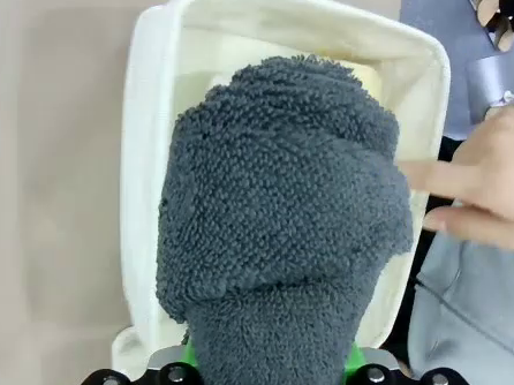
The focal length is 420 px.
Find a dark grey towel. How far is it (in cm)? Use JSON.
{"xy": [286, 217], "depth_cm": 9.1}
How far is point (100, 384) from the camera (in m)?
0.097
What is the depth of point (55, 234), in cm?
33.6
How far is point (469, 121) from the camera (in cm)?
162.8
